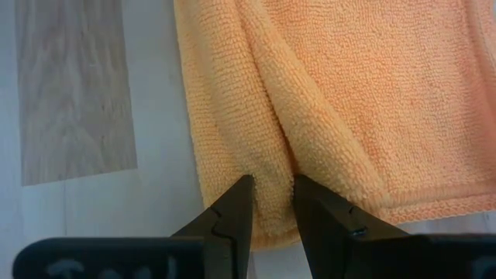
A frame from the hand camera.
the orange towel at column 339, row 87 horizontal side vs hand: right
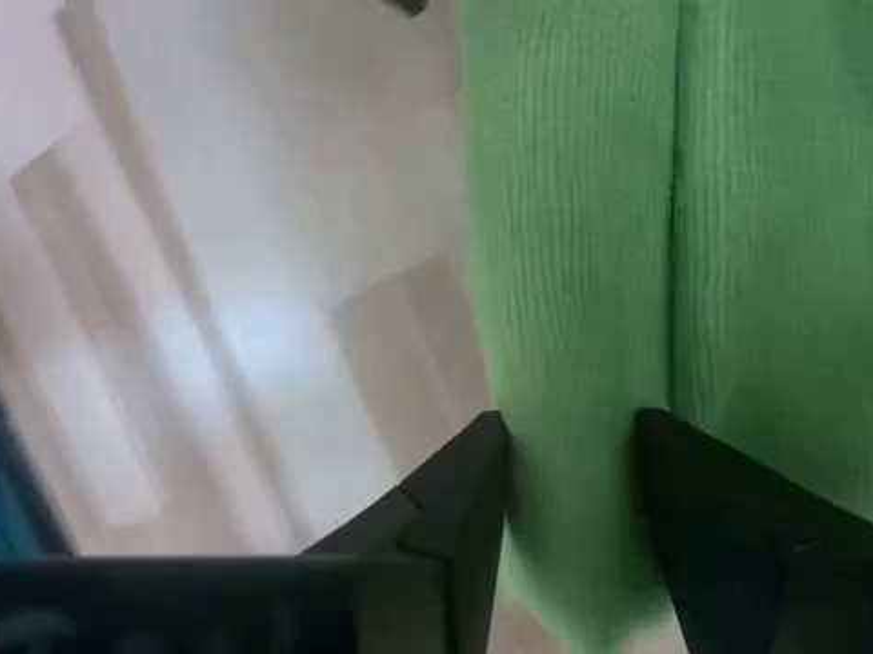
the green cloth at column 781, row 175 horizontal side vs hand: right
